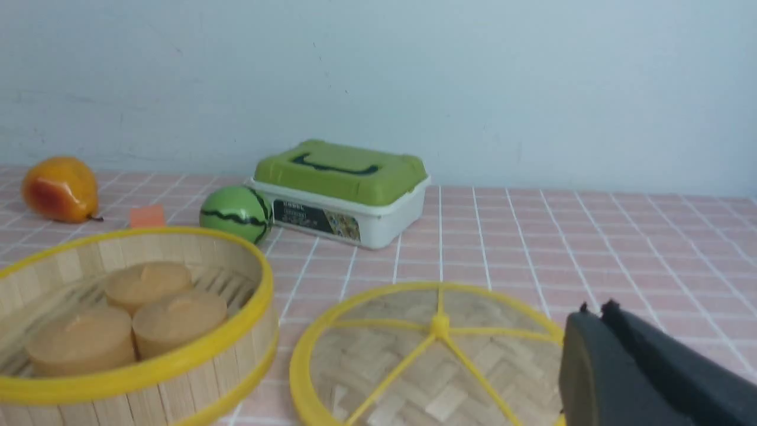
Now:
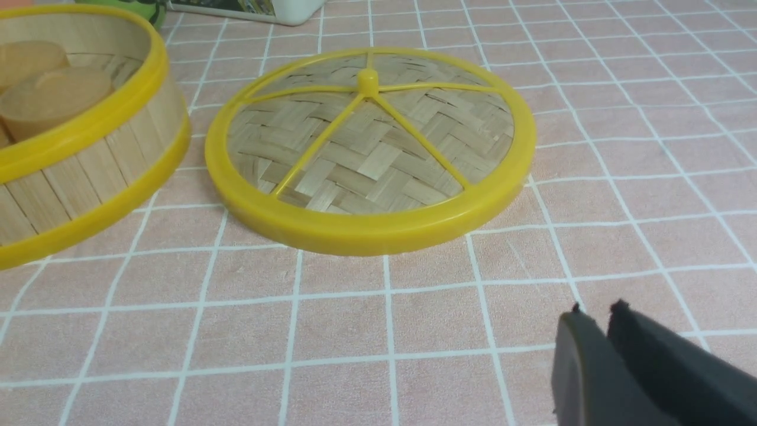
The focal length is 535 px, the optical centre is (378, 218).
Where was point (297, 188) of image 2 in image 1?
[369, 420]
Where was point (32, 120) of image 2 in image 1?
[159, 340]
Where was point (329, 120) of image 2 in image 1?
[402, 356]
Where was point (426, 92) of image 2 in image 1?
[491, 336]
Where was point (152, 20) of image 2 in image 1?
[259, 238]
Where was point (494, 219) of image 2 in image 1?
out of view
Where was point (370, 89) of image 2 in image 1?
[441, 331]
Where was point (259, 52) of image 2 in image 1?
[343, 272]
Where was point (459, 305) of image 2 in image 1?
out of view
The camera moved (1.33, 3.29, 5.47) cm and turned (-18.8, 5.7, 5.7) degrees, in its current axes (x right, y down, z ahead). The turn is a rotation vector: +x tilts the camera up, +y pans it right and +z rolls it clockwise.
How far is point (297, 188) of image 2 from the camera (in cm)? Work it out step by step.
Match in image 1: (369, 420)
Lens distortion: small
With the camera's turn undone = (369, 420) rotated by (18.8, -5.7, -5.7) degrees = (328, 239)
Disparity in y = 239 - 188 = 51 px
Pixels from centre = 239 - 218 = 21 px
Depth = (focal length * move down - pixels from centre * move ahead) / disparity = (535 * 3.29 - 21 * 5.47) / 51 = (1760.15 - 114.87) / 51 = 1645.28 / 51 = 32.3 cm
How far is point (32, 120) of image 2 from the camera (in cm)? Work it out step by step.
Match in image 1: (159, 340)
Lens distortion: small
With the camera's turn undone = (159, 340) rotated by (18.8, -5.7, -5.7) degrees = (106, 188)
Disparity in x = 106 - 32 = 74 px
Pixels from centre = 106 - 378 = -272 px
Depth = (focal length * move right - pixels from centre * move ahead) / disparity = (535 * 1.33 - (-272) * 5.47) / 74 = (711.55 - (-1487.84)) / 74 = 2199.39 / 74 = 29.7 cm
